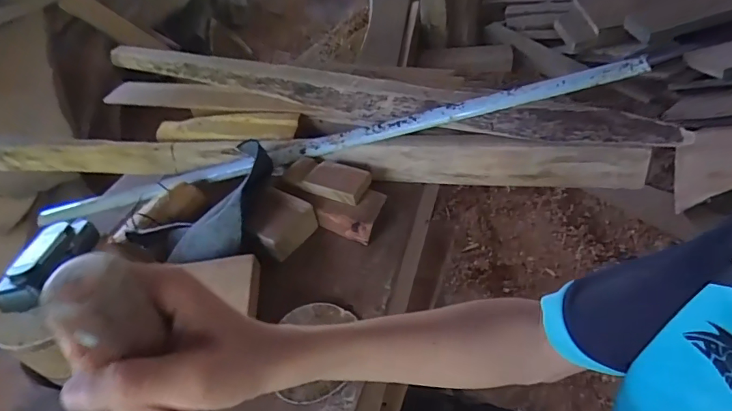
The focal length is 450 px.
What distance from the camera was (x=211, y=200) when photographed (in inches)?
21.59

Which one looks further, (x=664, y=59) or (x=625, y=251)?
(x=664, y=59)

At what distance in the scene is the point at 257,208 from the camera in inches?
19.84

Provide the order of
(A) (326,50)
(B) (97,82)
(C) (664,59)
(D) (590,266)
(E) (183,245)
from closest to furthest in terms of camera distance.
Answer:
(E) (183,245) < (D) (590,266) < (C) (664,59) < (B) (97,82) < (A) (326,50)

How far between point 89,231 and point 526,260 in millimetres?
1166

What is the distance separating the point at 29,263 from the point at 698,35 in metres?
2.174

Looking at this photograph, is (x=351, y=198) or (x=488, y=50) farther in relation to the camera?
(x=488, y=50)

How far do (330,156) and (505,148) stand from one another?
0.680ft

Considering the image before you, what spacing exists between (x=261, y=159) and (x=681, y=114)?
1.637 m

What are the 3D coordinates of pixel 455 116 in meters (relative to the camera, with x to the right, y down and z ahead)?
(0.105, -0.104, 0.520)

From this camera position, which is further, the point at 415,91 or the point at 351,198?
the point at 415,91

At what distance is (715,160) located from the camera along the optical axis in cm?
134.4

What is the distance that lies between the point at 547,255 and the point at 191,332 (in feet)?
4.234

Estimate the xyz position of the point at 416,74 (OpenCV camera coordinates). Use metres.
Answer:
(0.081, -0.210, 0.714)

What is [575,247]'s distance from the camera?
1328 mm

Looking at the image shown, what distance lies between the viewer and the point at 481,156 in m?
0.512

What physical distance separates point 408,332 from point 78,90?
2.094 m

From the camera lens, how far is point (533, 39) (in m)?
2.067

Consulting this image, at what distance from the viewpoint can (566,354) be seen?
0.982 ft

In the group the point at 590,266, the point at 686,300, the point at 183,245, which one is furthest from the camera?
the point at 590,266

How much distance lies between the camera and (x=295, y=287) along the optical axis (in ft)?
1.529

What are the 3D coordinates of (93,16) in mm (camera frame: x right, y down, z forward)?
(-1334, -930, 2217)

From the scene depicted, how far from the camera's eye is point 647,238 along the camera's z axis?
1.332 m
